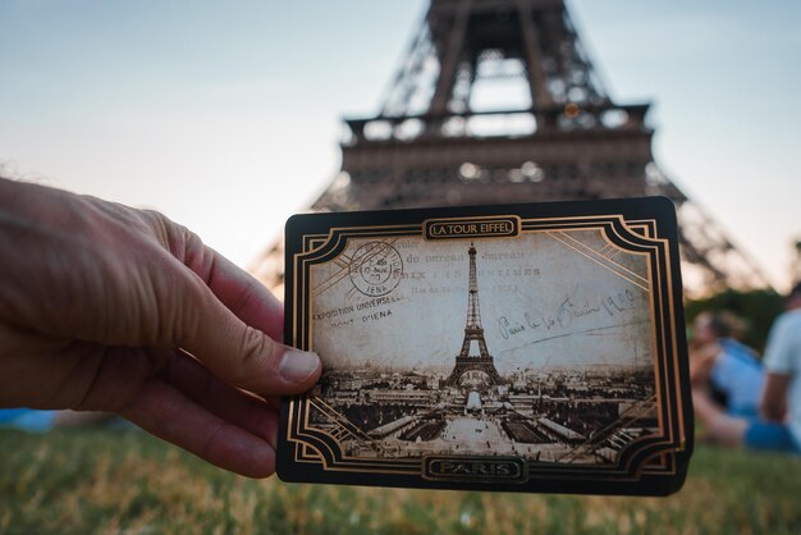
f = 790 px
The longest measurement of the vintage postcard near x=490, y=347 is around 15cm.
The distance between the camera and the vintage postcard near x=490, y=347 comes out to 29cm.
